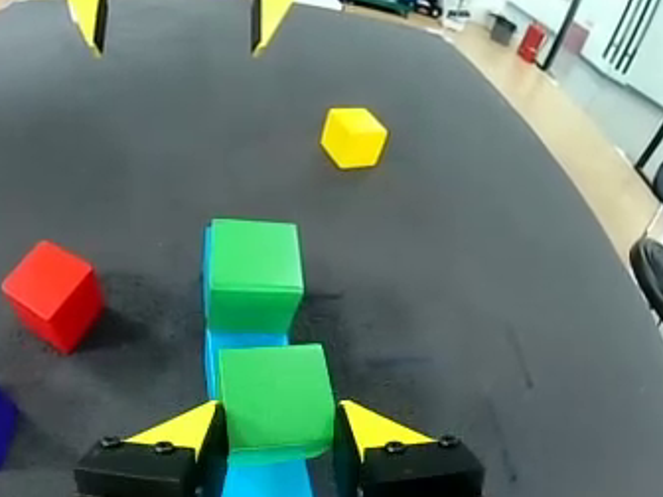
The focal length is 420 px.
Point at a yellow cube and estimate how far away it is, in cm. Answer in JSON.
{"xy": [354, 137], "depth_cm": 25.7}
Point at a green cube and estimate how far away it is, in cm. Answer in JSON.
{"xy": [275, 389], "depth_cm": 10.0}
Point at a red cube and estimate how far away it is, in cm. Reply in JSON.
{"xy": [52, 290], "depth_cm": 14.3}
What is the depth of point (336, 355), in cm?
18.5
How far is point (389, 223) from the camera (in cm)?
25.0
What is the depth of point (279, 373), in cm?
10.3
